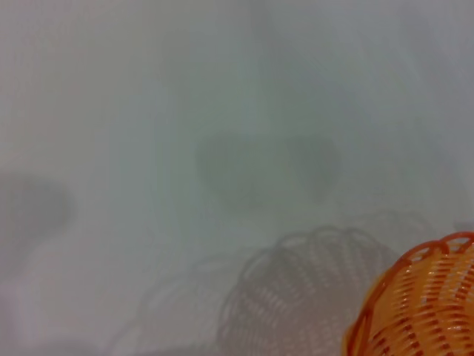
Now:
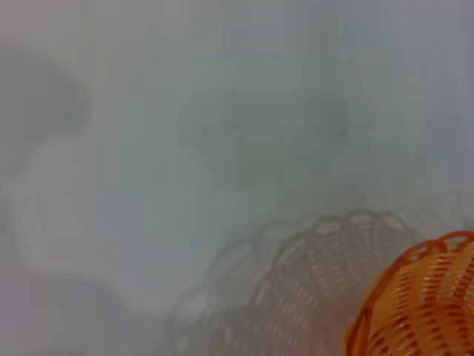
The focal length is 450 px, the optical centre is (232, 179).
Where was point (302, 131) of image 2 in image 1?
[297, 181]
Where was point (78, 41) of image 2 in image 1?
[105, 158]
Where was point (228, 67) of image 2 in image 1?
[224, 146]
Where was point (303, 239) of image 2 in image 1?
[317, 273]
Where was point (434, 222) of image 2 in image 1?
[433, 232]
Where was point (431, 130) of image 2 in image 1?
[412, 150]
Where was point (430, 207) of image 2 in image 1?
[426, 219]
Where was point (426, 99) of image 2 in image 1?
[401, 124]
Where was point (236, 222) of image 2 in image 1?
[257, 272]
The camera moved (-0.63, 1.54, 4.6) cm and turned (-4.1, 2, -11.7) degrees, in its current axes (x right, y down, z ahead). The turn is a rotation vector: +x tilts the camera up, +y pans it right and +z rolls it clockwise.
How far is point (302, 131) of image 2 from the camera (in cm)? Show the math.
Match in image 1: (297, 181)
Lens distortion: small
Corrected for the turn = (297, 181) rotated by (4.1, -2, 11.7) degrees = (283, 161)
Parallax in y = 161 - 131 = 30 px
Pixels from centre = 161 - 179 = -18 px
Depth = (focal length * move down - pixels from centre * move ahead) / parallax = (450 * 1.54 - (-18) * 4.6) / 30 = (693 - (-82.8)) / 30 = 775.8 / 30 = 25.9 cm
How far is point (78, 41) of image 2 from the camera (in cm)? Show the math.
Match in image 1: (105, 158)
Lens distortion: small
Corrected for the turn = (105, 158) rotated by (4.1, -2, 11.7) degrees = (97, 98)
Parallax in y = 98 - 41 = 57 px
Pixels from centre = 98 - 179 = -81 px
Depth = (focal length * move down - pixels from centre * move ahead) / parallax = (450 * 1.54 - (-81) * 4.6) / 57 = (693 - (-372.6)) / 57 = 1065.6 / 57 = 18.7 cm
